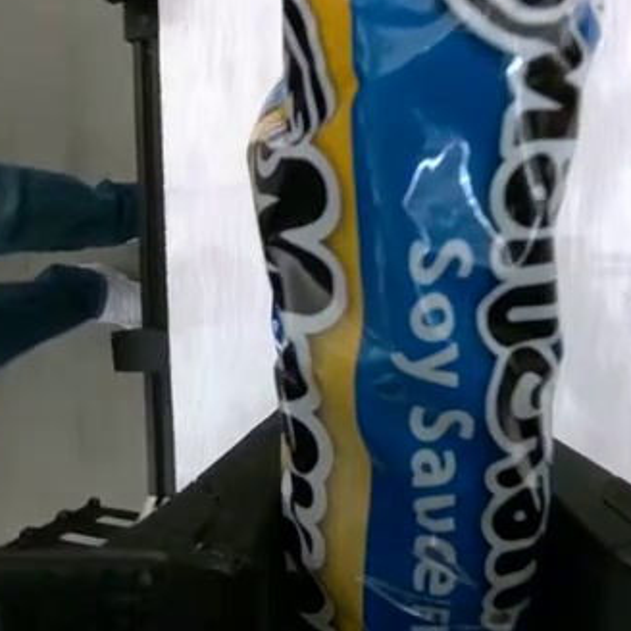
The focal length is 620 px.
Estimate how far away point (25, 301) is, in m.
1.052
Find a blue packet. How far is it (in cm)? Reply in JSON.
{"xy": [418, 297], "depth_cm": 5.9}
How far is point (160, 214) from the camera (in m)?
0.346
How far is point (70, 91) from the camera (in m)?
1.331
